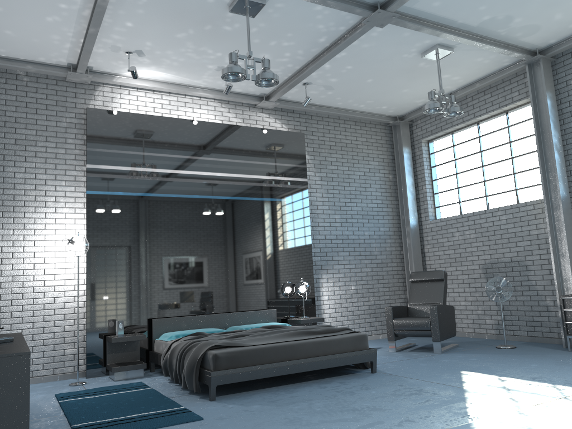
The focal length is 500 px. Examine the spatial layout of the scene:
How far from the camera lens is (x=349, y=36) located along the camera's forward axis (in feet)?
19.7

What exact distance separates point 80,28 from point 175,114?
2.00 m

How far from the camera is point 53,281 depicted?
6236mm

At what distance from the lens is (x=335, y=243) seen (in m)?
8.41

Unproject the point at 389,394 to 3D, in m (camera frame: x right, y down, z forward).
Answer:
(0.91, 1.58, 4.33)

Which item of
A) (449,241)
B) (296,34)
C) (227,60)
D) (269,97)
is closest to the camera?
(296,34)

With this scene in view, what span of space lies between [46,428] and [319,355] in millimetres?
2540

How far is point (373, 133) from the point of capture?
9.21 metres

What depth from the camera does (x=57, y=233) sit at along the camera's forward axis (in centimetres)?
634

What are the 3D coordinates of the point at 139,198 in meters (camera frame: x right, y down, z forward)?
(-2.00, -0.23, 6.77)

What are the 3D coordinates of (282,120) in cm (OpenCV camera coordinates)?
(-6, -157, 827)

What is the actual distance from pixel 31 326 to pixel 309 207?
4.30 meters

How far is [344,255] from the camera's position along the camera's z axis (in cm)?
846

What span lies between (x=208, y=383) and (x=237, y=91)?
4645 mm

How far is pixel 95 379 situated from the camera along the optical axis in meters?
6.06

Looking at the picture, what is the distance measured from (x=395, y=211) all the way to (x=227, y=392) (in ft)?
17.7

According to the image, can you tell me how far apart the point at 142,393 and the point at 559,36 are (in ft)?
21.8

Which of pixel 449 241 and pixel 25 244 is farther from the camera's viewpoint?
pixel 449 241

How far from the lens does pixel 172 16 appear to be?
5.46 meters

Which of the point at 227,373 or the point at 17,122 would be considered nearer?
the point at 227,373

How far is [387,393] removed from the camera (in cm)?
438

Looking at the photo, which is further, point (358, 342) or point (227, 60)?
point (227, 60)

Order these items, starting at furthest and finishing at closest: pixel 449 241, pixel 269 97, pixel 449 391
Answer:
pixel 449 241 > pixel 269 97 > pixel 449 391
